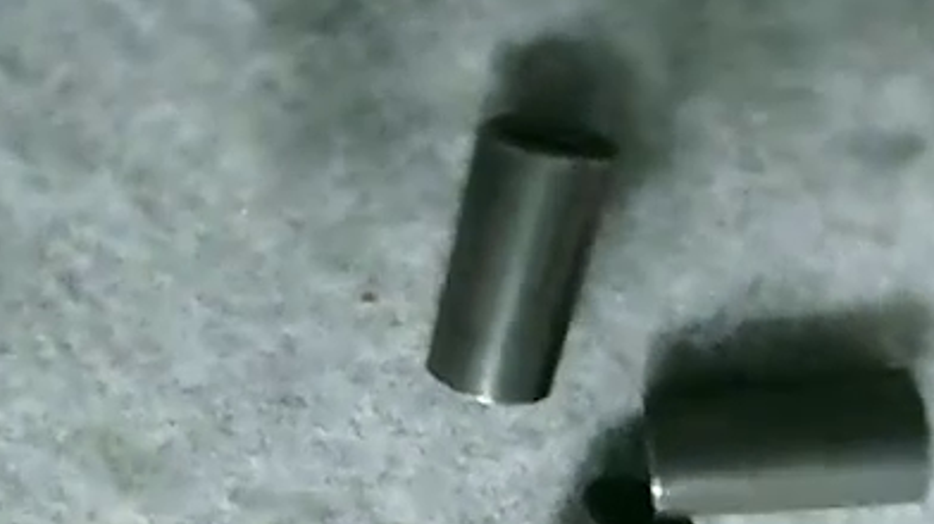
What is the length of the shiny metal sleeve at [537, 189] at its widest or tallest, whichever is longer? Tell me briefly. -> Maybe 1.4 inches.
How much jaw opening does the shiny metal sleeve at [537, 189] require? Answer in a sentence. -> I'd put it at 0.6 inches.
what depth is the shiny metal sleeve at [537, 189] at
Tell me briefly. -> About 5.0 inches from the camera.
